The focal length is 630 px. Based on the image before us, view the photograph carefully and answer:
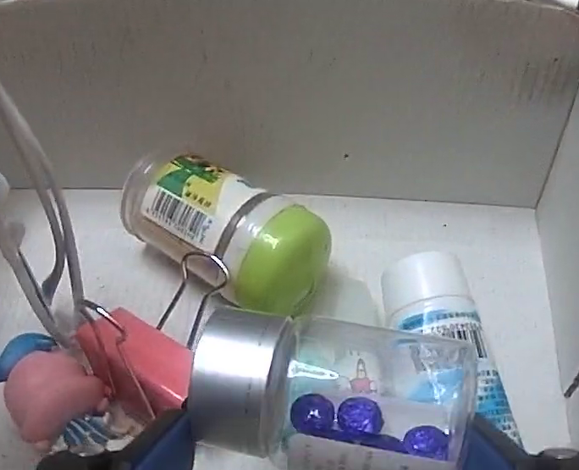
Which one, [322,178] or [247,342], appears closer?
[247,342]

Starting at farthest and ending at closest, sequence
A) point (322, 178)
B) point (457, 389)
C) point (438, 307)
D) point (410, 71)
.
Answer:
point (322, 178)
point (410, 71)
point (438, 307)
point (457, 389)

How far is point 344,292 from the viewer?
10.42 inches

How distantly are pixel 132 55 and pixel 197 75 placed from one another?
0.029m

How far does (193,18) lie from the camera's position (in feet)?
0.768

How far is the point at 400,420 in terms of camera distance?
4.88 inches

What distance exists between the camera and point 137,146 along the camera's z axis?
0.931 ft

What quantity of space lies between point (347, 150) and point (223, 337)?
160mm

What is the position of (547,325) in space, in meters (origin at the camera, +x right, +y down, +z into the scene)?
(0.109, 0.037, 0.250)

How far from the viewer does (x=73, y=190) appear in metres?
0.308

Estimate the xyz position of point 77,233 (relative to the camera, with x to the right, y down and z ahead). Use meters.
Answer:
(-0.101, -0.002, 0.291)

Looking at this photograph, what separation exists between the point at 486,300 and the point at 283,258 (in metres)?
0.094

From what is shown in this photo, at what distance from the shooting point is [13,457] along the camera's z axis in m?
0.221

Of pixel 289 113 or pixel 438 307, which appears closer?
pixel 438 307

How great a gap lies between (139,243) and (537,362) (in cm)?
18.2

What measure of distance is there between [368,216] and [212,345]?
170 millimetres

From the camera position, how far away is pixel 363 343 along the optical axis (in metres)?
0.135

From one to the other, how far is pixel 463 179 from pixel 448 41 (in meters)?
0.074

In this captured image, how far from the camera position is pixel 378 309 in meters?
0.257

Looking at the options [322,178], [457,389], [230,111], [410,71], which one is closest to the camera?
[457,389]

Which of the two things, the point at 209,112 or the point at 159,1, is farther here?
the point at 209,112

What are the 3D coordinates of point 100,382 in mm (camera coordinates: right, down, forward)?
(-70, 53, 220)

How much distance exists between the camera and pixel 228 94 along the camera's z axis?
25.9 cm
